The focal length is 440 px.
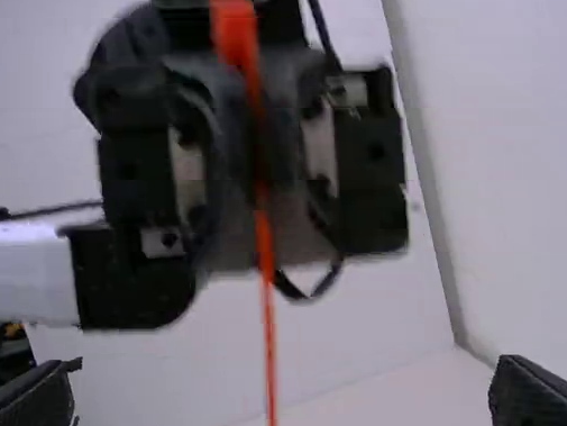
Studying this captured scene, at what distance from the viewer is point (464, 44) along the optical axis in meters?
0.673

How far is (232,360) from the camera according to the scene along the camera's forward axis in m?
0.823

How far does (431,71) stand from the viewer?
2.539 feet

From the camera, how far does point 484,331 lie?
83.1 centimetres

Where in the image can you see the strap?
[267,284]

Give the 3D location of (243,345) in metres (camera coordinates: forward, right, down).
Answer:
(0.824, -0.076, 0.249)

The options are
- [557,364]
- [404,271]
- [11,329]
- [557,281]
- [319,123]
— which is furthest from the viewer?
[11,329]

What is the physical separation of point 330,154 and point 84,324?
0.538 feet

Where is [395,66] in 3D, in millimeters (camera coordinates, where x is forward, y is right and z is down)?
(846, 215, -279)

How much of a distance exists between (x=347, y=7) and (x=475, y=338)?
685mm

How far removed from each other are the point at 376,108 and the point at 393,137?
12mm

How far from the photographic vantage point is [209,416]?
822mm

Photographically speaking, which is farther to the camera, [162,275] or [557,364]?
[557,364]

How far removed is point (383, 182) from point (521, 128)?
1.798 ft

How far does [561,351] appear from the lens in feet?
2.108

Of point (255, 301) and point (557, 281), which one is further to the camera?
point (255, 301)

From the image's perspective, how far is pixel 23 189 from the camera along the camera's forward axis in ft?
2.416

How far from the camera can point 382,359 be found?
0.879 metres
